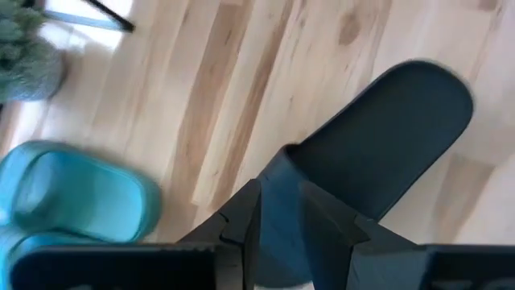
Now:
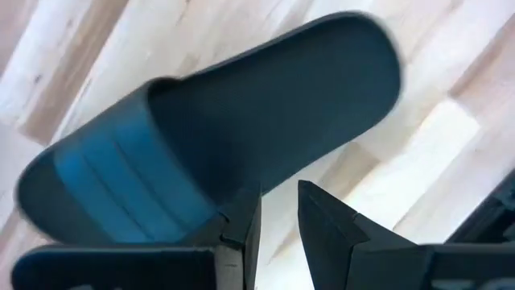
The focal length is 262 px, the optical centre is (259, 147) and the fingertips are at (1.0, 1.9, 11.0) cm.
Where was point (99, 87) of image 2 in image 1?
[249, 166]
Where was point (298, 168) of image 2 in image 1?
[407, 186]
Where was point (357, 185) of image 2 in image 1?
[481, 194]
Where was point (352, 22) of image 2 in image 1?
[409, 68]
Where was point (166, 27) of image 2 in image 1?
[282, 116]
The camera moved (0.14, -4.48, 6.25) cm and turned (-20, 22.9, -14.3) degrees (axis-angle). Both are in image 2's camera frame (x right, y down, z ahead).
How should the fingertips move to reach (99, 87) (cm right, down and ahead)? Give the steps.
In image 1: (249, 166)
Lens distortion: small
Without the rotation = (249, 166) rotated by (20, -22.9, 14.3) degrees = (141, 51)
Parallax in x = 141 - 99 = 42 px
Pixels from centre = 141 - 259 = -118 px
Depth = (focal length * move right - pixels from centre * move ahead) / parallax = (262 * 0.14 - (-118) * 6.25) / 42 = (36.68 - (-737.5)) / 42 = 774.18 / 42 = 18.4 cm
Right of the camera: about -11.4 cm
Down from the camera: about -4.3 cm
Offset = (right, down, depth) - fingertips = (-11.4, -4.3, 18.4) - (1.0, 1.9, 11.0) = (-12.4, -6.2, 7.4) cm
Between the fingers? no
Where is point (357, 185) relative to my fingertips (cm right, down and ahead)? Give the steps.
In image 1: (481, 194)
Lens distortion: small
Without the rotation = (481, 194) rotated by (20, -22.9, 14.3) degrees = (335, 132)
Parallax in y = 132 - 185 = -53 px
Pixels from centre = 132 - 147 = -15 px
Depth = (focal length * move down - pixels from centre * move ahead) / parallax = (262 * (-4.48) - (-15) * 6.25) / (-53) = (-1173.76 - (-93.75)) / (-53) = -1080.01 / (-53) = 20.4 cm
Right of the camera = (x - centre x) * depth / focal length = (357 - 259) * 20.4 / 262 = 7.6 cm
Down from the camera = (y - centre y) * depth / focal length = (185 - 147) * 20.4 / 262 = 3.0 cm
Offset = (right, down, depth) - fingertips = (7.6, 3.0, 20.4) - (1.0, 1.9, 11.0) = (6.6, 1.1, 9.4) cm
Between the fingers? no
